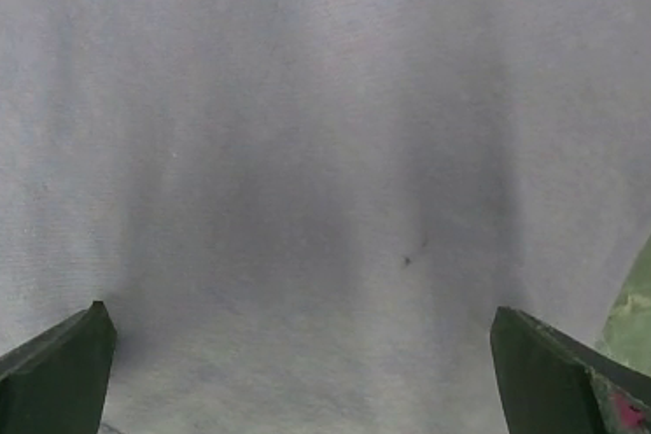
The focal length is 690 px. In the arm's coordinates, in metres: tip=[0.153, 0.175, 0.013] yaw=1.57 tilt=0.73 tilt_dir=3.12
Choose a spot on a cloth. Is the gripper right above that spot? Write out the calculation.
Cloth: pixel (310, 88)
Where the gripper would land: (300, 319)
Error right in the picture: about 0.003 m
Error up in the picture: about 0.051 m
Picture right, in the arm's axes = (cos(yaw), sin(yaw)) = (cos(1.57), sin(1.57)) = (0.001, 1.000)
Picture up, in the arm's axes = (-sin(yaw), cos(yaw)) = (-1.000, 0.001)
Move = error right * picture right + error up * picture up = 0.003 * (0.001, 1.000) + 0.051 * (-1.000, 0.001) = (-0.051, 0.003) m
Goal = tip + move = (0.153, 0.175) + (-0.051, 0.003) = (0.102, 0.178) m
Distance to move = sqrt((-0.051)^2 + 0.003^2) = 0.051 m
Lined up (within 0.02 m)? 0.051 >= 0.02, so no
